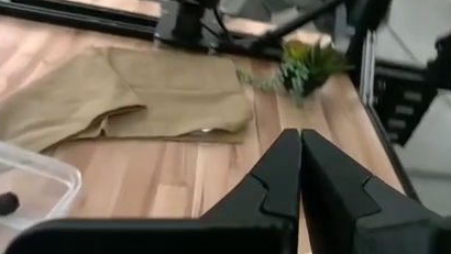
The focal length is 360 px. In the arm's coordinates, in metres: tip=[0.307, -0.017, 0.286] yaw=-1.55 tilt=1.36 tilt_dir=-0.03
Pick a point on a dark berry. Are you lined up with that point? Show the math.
Dark berry: at (0, 203)
Going straight down, the gripper lands: below the picture
Offset right in the picture ≈ -0.229 m
Offset up in the picture ≈ 0.157 m
Picture right, in the arm's axes = (cos(yaw), sin(yaw)) = (cos(-1.55), sin(-1.55)) = (0.021, -1.000)
Picture up, in the arm's axes = (-sin(yaw), cos(yaw)) = (1.000, 0.021)
Move = offset right · picture right + offset up · picture up = -0.229 · (0.021, -1.000) + 0.157 · (1.000, 0.021) = (0.152, 0.232) m
New position = tip + move = (0.307, -0.017) + (0.152, 0.232) = (0.459, 0.215) m
Distance to move = √(0.152² + 0.232²) = 0.277 m
Lined up (within 0.02 m)? 0.277 ≥ 0.02, so no
